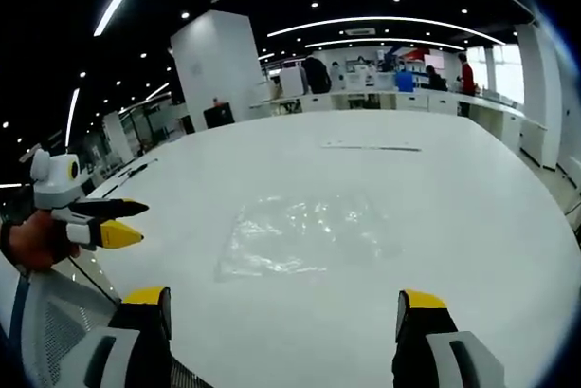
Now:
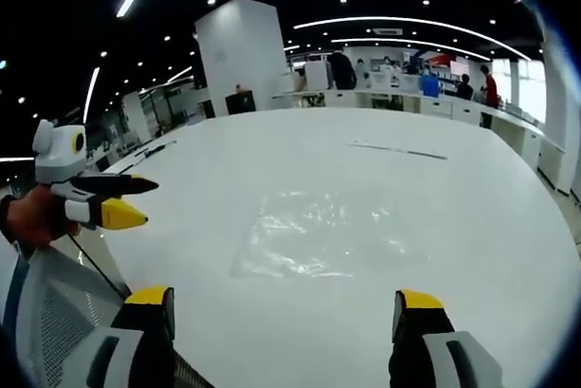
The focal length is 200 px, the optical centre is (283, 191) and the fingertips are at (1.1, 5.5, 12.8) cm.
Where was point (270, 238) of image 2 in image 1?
[249, 242]
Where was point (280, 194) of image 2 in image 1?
[257, 201]
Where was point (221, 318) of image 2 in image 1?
[209, 319]
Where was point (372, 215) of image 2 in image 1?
[347, 213]
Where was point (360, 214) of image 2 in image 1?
[336, 212]
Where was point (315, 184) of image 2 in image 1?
[291, 187]
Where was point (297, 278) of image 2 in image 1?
[275, 276]
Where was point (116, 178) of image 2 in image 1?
[110, 203]
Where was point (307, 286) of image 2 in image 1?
[285, 282]
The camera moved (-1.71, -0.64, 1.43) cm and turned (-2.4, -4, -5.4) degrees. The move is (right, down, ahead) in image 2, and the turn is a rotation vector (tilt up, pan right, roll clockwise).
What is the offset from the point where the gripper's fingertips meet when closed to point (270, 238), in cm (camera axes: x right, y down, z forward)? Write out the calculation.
In image 1: (249, 242)
Lens distortion: small
Corrected for the turn = (249, 242) rotated by (2.4, 4, 5.4) degrees = (259, 230)
Disparity in x = 259 - 270 = -11 px
Pixels from centre = 259 - 283 = -24 px
Depth = (focal length * move right - pixels from centre * move ahead) / disparity = (200 * (-1.71) - (-24) * 1.43) / (-11) = (-342 - (-34.32)) / (-11) = -307.68 / (-11) = 28.0 cm
Right of the camera = (x - centre x) * depth / focal length = (270 - 283) * 28.0 / 200 = -1.8 cm
Down from the camera = (y - centre y) * depth / focal length = (238 - 191) * 28.0 / 200 = 6.6 cm
Offset = (right, down, depth) - fingertips = (-1.8, 6.6, 28.0) - (1.1, 5.5, 12.8) = (-2.9, 1.1, 15.2) cm
Is that point where the fingertips would close? no
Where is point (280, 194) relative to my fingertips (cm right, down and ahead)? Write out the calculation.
In image 1: (257, 201)
Lens distortion: small
Corrected for the turn = (257, 201) rotated by (2.4, 4, 5.4) degrees = (271, 191)
Disparity in x = 271 - 280 = -9 px, too small to triangulate
Depth ≈ 36.6 cm
Right of the camera = (x - centre x) * depth / focal length = (280 - 283) * 36.6 / 200 = -0.5 cm
Down from the camera = (y - centre y) * depth / focal length = (194 - 191) * 36.6 / 200 = 0.5 cm
Offset = (right, down, depth) - fingertips = (-0.5, 0.5, 36.6) - (1.1, 5.5, 12.8) = (-1.6, -5.0, 23.8) cm
Is that point where the fingertips would close? no
